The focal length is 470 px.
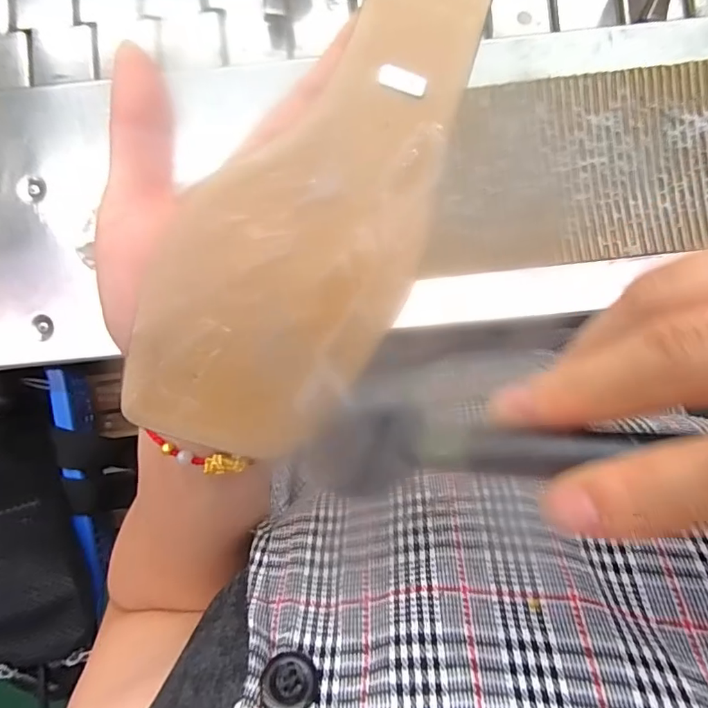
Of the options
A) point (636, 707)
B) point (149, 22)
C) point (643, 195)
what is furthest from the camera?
point (149, 22)

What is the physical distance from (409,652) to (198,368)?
119 mm

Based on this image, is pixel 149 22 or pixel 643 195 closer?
pixel 643 195

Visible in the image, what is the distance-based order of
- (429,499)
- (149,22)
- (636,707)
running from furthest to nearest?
(149,22) → (429,499) → (636,707)

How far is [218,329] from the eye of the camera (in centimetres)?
15.3

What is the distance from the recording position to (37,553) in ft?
1.42

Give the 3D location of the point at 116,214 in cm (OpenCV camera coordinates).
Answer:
(-7.5, -4.5, 15.0)

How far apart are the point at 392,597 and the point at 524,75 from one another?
1.373 feet

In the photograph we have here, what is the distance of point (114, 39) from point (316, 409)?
19.55 inches

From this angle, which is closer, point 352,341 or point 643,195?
point 352,341

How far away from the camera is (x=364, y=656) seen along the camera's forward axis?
169 mm

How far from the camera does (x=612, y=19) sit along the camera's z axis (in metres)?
0.43

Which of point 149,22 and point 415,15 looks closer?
point 415,15

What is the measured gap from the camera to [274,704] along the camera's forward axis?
16.0 centimetres

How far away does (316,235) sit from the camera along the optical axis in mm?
151

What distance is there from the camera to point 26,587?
1.345 ft

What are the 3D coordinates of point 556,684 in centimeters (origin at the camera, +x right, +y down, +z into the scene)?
(6.4, 10.4, 15.3)

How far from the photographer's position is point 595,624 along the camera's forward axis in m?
0.16

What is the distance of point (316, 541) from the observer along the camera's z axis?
20.9 cm

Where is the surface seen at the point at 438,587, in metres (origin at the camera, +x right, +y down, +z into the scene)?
(0.031, 0.084, 0.176)

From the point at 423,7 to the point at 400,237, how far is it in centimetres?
7.7

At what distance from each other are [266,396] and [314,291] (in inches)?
1.51

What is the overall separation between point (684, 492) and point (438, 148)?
11.9cm
